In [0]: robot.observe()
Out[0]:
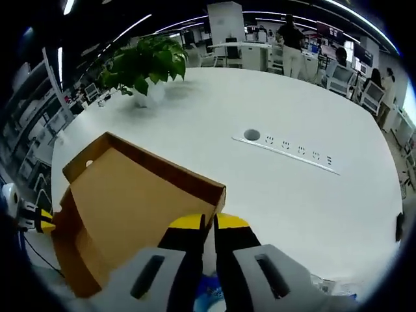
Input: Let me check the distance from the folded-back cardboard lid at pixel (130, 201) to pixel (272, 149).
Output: About 29.3 cm
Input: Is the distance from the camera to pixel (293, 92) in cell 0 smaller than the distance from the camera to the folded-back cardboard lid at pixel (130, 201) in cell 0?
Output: Nope
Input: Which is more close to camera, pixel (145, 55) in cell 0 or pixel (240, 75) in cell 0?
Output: Pixel (145, 55) in cell 0
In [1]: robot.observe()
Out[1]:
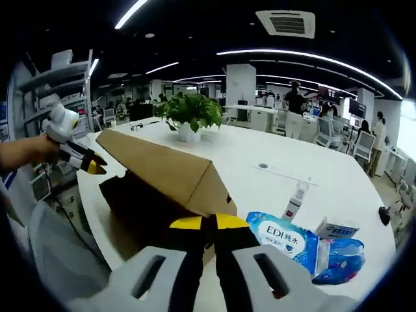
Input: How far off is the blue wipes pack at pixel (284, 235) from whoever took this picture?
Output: About 20.0 cm
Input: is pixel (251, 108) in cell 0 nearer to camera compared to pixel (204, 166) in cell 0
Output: Nope
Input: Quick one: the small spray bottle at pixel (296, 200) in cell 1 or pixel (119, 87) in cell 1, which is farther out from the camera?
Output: Pixel (119, 87) in cell 1
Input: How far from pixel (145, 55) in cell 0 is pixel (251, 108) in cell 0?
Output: About 40.2 cm
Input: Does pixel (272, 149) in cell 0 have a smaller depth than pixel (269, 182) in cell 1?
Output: Yep
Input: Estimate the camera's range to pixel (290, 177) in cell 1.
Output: About 45.0 cm
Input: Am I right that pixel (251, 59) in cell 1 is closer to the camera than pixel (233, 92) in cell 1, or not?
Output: Yep
